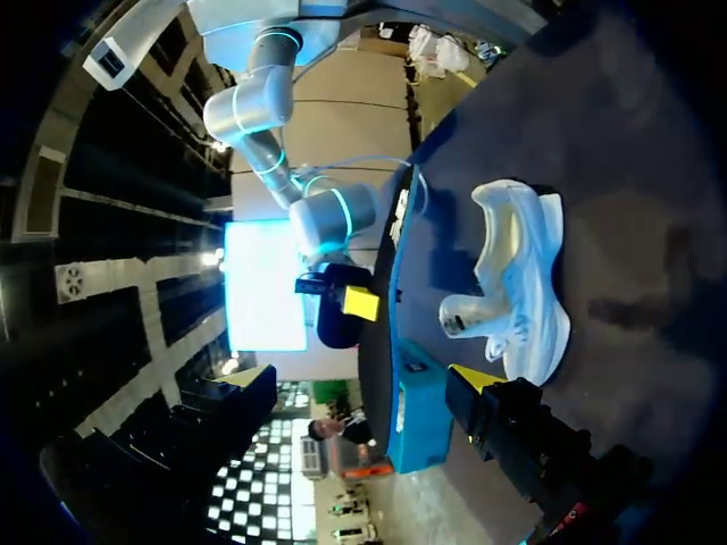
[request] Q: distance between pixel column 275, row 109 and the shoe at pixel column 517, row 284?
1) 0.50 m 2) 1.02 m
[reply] 1
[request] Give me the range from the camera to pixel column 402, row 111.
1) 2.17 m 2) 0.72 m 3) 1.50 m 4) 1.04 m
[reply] 1
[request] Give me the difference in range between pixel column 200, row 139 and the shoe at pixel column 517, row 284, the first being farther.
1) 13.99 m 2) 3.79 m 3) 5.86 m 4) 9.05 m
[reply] 2
